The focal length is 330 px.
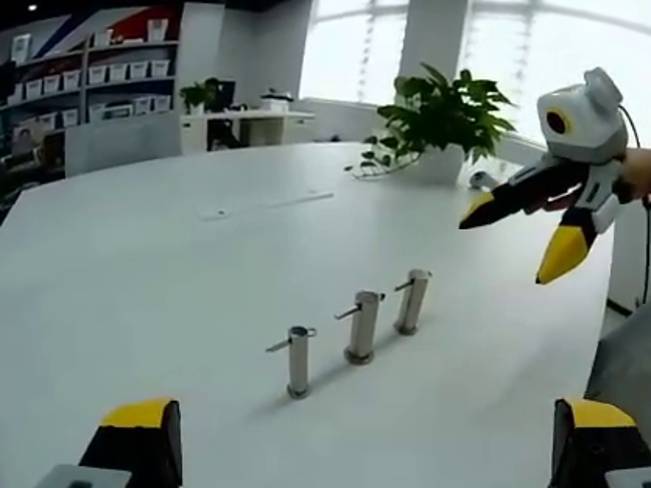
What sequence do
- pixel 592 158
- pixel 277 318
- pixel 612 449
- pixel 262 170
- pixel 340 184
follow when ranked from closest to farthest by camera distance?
pixel 612 449
pixel 592 158
pixel 277 318
pixel 340 184
pixel 262 170

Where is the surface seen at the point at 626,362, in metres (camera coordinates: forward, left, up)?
(0.226, -0.322, -0.126)

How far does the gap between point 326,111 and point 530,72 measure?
248.9 cm

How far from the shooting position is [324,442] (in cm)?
20.1

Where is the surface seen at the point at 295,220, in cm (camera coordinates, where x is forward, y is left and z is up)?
(56.3, 5.2, 4.0)

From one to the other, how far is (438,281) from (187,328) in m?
0.311

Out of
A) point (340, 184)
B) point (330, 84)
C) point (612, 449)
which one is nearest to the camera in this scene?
point (612, 449)

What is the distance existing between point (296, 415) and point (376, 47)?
12.221 feet

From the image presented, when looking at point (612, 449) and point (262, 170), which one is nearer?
point (612, 449)

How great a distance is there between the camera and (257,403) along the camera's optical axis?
0.751 ft

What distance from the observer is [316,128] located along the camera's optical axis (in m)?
4.065

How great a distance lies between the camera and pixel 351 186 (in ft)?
2.617

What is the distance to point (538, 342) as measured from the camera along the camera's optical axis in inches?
12.00

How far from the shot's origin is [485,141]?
86.5 centimetres

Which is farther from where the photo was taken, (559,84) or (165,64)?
(165,64)

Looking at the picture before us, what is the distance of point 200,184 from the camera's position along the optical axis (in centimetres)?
73.1

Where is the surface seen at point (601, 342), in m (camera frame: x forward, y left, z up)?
(0.306, -0.360, -0.127)

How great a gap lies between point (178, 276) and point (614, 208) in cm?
45.5

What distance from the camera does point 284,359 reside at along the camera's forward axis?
275 millimetres

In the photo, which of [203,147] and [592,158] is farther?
[203,147]

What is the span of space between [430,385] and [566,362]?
173 mm

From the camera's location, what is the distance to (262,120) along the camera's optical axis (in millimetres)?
3584

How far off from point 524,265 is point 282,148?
973mm
